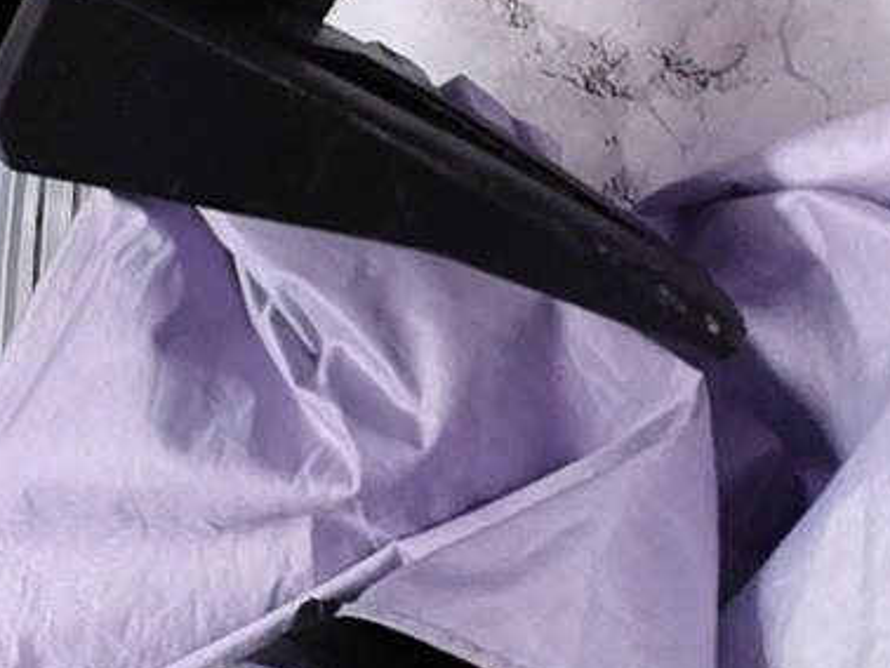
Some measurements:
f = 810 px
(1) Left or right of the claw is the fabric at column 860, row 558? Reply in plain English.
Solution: The fabric at column 860, row 558 lies to the gripper's right.
